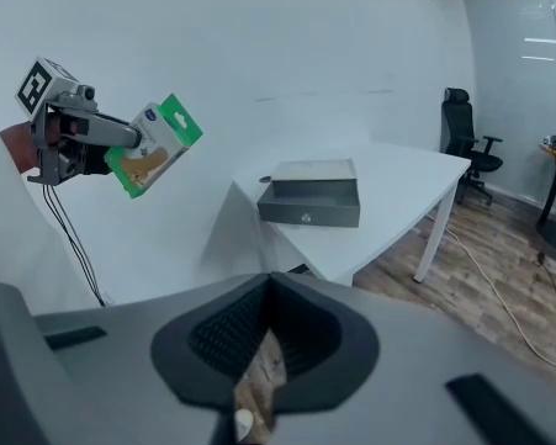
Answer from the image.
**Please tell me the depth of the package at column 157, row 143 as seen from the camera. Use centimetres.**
17.5

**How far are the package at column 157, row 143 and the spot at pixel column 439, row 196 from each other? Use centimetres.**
66.6

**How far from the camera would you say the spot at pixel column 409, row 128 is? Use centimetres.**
118.5

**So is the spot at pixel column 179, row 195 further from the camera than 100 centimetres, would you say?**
no

